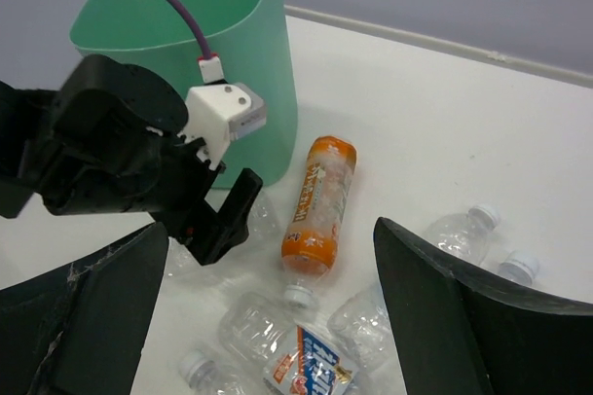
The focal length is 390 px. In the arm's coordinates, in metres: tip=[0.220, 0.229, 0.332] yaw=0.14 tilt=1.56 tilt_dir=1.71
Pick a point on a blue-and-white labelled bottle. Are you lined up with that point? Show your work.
Blue-and-white labelled bottle: pixel (306, 367)
Where the gripper would land if lowered straight down: (331, 375)
Offset right in the picture ≈ -0.022 m
Offset up in the picture ≈ 0.007 m
Picture right, in the arm's axes = (cos(yaw), sin(yaw)) = (cos(0.14), sin(0.14)) = (0.990, 0.140)
Picture up, in the arm's axes = (-sin(yaw), cos(yaw)) = (-0.140, 0.990)
Move = offset right × picture right + offset up × picture up = -0.022 × (0.990, 0.140) + 0.007 × (-0.140, 0.990) = (-0.023, 0.004) m
Goal = tip + move = (0.220, 0.229) + (-0.023, 0.004) = (0.197, 0.233) m
Distance to move = √((-0.023)² + 0.004²) = 0.023 m
Lined up (within 0.02 m)? 0.023 ≥ 0.02, so no
